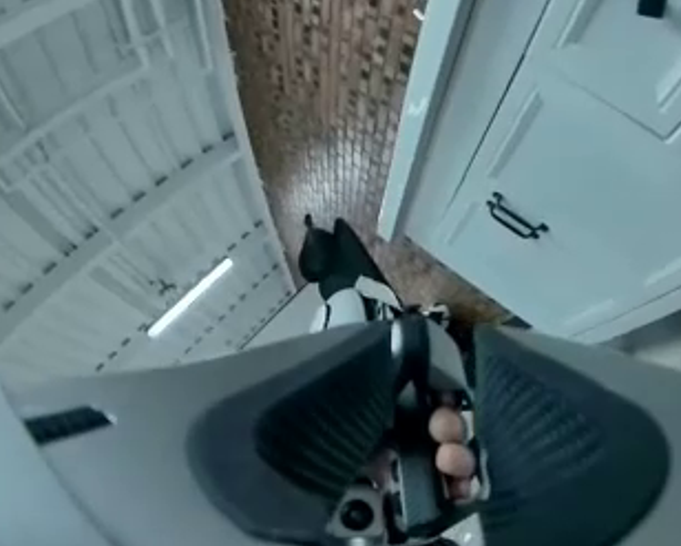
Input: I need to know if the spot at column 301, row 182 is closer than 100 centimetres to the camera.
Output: No
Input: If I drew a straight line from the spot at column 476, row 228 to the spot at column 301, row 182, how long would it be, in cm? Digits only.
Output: 189.3
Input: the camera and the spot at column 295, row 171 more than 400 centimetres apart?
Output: No
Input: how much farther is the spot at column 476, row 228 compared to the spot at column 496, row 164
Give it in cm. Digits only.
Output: 18.0
